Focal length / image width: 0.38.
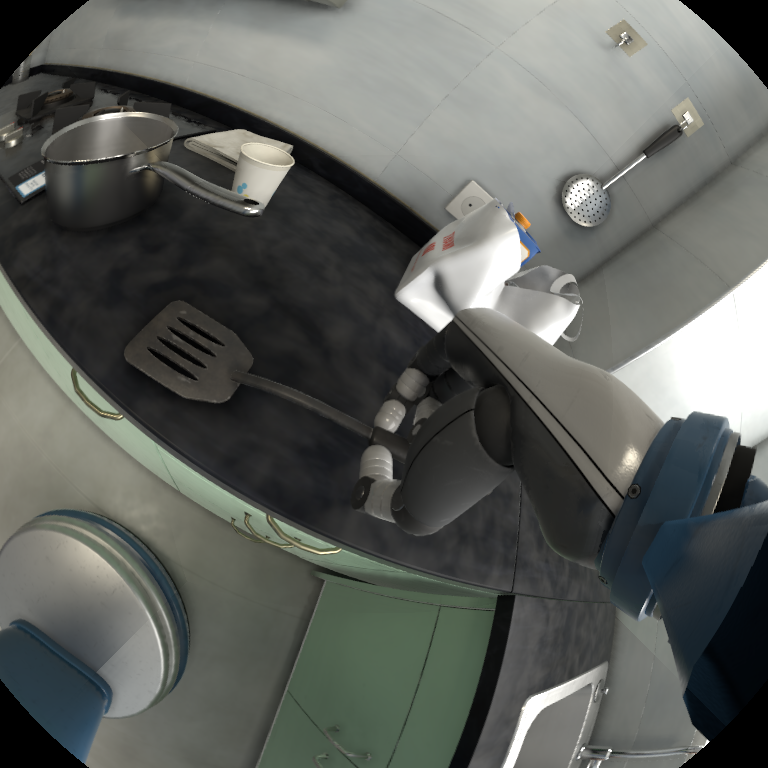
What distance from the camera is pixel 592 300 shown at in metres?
0.454

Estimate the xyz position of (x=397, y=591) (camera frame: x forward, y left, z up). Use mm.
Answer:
(510, -29, -440)

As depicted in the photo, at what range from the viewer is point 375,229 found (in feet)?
1.615

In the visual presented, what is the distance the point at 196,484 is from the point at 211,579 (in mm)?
560

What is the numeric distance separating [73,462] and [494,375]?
1.172 m

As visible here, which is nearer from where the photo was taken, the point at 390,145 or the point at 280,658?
the point at 390,145

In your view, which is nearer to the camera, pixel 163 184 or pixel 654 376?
pixel 163 184

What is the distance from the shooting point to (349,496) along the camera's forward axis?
23.8cm

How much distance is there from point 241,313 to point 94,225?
221mm

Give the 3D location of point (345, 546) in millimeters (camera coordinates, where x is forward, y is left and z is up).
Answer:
(221, 33, -139)

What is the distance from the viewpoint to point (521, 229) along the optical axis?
33.2cm

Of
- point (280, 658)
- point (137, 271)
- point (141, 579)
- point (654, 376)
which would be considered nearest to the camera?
point (137, 271)

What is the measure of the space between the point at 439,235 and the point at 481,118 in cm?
25.7

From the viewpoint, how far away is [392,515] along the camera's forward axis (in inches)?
5.45

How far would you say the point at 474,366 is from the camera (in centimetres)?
12.5

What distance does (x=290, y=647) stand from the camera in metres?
0.677

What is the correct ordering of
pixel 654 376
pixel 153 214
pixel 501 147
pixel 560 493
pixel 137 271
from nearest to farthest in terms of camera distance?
1. pixel 560 493
2. pixel 137 271
3. pixel 153 214
4. pixel 654 376
5. pixel 501 147

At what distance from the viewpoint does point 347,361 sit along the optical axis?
30.7cm

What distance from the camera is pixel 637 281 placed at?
14.22 inches

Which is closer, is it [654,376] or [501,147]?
[654,376]

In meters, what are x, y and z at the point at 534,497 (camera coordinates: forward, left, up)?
(0.080, -0.048, -0.036)

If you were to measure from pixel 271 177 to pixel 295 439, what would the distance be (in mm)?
310

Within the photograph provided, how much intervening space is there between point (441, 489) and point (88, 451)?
112.3 centimetres
